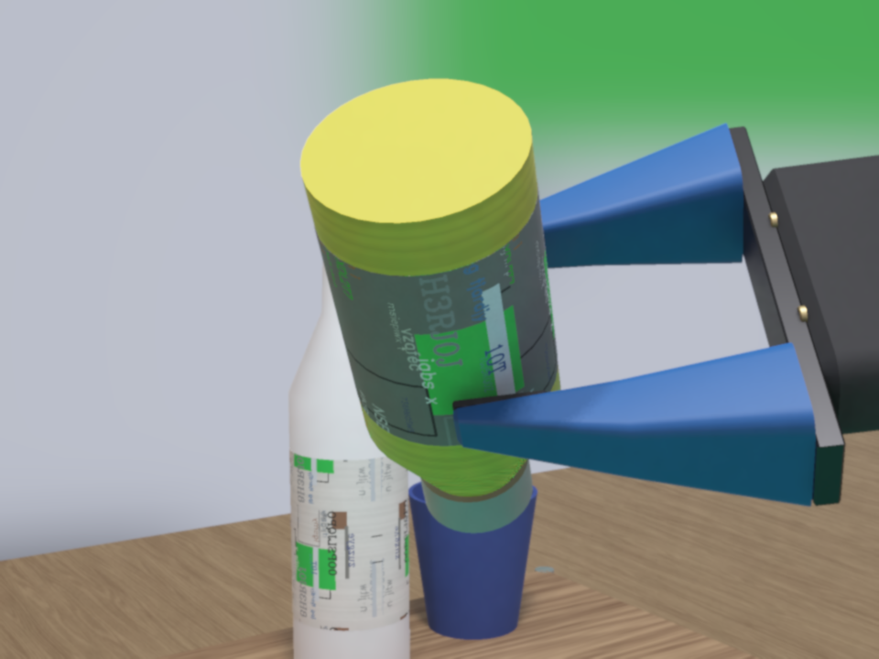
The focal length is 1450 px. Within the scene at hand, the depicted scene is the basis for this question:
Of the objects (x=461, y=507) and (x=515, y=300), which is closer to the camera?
(x=515, y=300)

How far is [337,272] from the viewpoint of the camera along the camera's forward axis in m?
0.324

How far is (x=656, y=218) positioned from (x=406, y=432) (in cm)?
8.6

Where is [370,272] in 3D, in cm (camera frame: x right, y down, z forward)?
(-1.5, -1.2, 31.5)

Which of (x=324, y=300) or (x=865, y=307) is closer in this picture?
(x=865, y=307)

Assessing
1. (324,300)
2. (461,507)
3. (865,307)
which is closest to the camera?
(865,307)

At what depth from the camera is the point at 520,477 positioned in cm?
38.5

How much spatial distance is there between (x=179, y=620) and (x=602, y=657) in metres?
2.912

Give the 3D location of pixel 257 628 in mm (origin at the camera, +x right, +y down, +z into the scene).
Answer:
(-459, 755, 3667)

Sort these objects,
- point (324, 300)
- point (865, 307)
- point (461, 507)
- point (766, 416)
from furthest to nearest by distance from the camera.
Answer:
1. point (324, 300)
2. point (461, 507)
3. point (865, 307)
4. point (766, 416)

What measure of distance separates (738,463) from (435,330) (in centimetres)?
7.3

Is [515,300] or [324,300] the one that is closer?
[515,300]

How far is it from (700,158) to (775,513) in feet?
14.637

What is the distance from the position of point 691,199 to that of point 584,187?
0.095ft

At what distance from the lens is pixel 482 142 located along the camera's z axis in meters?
0.317

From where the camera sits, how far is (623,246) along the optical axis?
0.379 meters

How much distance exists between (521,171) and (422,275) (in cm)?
3.1

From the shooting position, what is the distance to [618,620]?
3.423 feet

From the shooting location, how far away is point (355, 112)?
0.332 m

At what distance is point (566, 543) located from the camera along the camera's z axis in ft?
14.336

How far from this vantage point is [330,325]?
90.5 centimetres

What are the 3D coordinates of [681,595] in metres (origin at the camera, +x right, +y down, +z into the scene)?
(0.650, 0.714, 3.898)

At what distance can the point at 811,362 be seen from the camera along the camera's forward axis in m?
0.324
